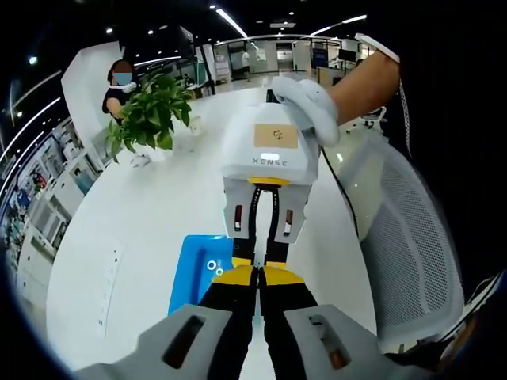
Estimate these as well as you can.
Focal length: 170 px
### the blue container seen at (201, 249) vs the tan label seen at (270, 134), which is further away
The blue container.

### Give me the direct distance from the blue container seen at (201, 249) to the tan label seen at (270, 134). In centimetres, please. Roughly is fine.
29 cm.

